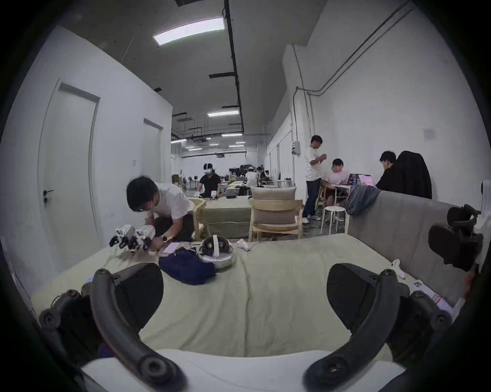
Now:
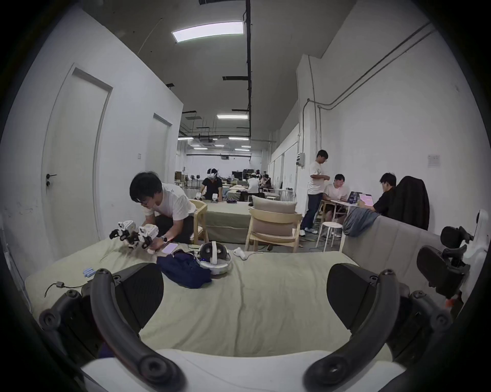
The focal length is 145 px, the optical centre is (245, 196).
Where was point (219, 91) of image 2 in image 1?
[207, 90]
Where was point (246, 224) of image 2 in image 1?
[248, 217]
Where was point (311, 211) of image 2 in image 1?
[312, 198]
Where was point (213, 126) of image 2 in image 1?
[205, 126]
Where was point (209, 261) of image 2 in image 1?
[211, 255]
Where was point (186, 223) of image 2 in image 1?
[185, 221]
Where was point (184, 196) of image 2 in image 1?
[181, 194]
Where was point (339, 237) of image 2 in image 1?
[343, 220]
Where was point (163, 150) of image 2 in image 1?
[157, 154]
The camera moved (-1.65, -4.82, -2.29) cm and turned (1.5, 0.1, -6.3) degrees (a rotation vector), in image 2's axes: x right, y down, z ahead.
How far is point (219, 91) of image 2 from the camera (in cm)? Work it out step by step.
Match in image 1: (207, 90)
Lens distortion: too large to triangulate
Depth ≈ 569.8 cm
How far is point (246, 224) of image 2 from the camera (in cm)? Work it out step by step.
Match in image 1: (248, 217)
Lens distortion: small
Corrected for the turn = (248, 217) rotated by (-1.5, -0.1, 6.3) degrees = (245, 221)
Shift in y = 221 − 224 = -3 px, too small to triangulate
Depth ≈ 204.3 cm
